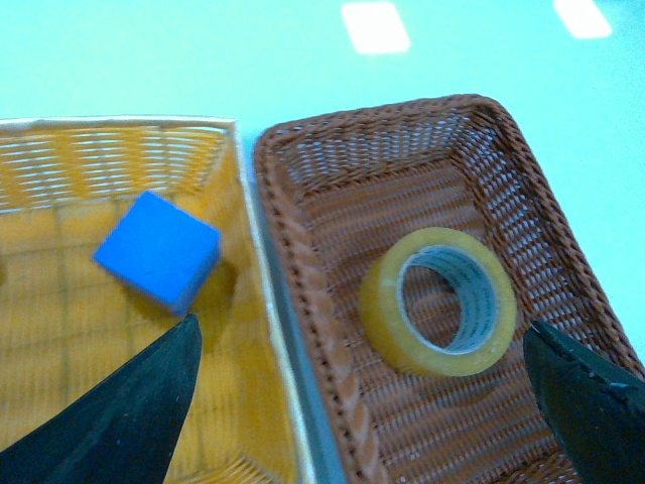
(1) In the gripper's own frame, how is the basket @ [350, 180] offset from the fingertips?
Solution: Right: 18mm / down: 62mm / forward: 272mm.
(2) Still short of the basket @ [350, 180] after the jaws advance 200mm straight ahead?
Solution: Yep.
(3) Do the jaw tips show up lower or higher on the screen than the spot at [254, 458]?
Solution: Higher.
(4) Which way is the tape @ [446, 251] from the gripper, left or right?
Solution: Right.
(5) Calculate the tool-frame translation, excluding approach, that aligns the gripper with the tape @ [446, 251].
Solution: Right: 89mm / down: 90mm.
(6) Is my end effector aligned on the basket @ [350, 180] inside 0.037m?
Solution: Nope.
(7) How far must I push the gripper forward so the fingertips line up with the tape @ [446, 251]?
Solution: 191mm.
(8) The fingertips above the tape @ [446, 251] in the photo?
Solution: Nope.
